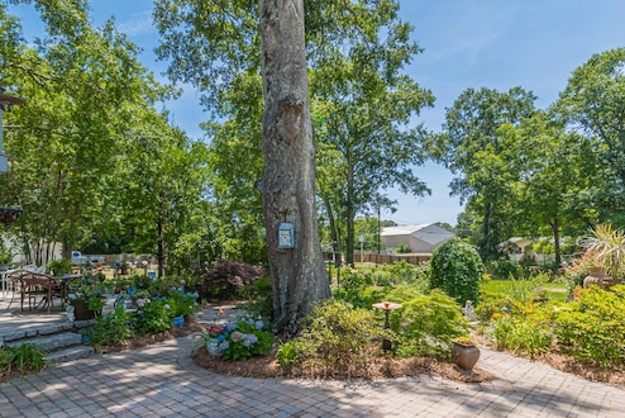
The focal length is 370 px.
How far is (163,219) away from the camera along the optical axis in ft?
42.8

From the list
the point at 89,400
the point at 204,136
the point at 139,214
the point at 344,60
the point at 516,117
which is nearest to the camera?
the point at 89,400

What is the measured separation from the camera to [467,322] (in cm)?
514

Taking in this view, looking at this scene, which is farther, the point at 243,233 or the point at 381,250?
the point at 381,250

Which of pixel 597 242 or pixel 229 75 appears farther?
pixel 229 75

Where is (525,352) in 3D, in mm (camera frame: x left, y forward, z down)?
(-3275, 5565, 2208)

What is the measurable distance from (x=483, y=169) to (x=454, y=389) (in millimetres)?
19408

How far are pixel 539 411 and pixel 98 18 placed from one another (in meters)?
11.3

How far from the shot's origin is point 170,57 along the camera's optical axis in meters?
9.74

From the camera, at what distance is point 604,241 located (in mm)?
8483

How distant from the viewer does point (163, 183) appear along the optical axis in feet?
41.9

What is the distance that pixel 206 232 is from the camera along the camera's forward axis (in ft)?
41.5

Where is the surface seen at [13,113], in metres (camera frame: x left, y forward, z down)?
(8.69, 10.77, -2.77)

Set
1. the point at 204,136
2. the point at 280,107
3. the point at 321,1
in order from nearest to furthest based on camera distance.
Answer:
the point at 280,107
the point at 321,1
the point at 204,136

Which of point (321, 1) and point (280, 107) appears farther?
point (321, 1)

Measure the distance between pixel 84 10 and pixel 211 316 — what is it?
7.68 meters

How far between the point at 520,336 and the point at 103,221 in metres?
15.0

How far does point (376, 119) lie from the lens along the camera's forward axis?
19.5 meters

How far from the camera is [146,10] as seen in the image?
9.53m

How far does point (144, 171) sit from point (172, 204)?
143 centimetres

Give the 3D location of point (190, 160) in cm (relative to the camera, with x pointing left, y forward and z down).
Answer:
(436, 1316, -173)

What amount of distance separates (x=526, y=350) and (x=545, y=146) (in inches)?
628

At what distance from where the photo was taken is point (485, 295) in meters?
8.75
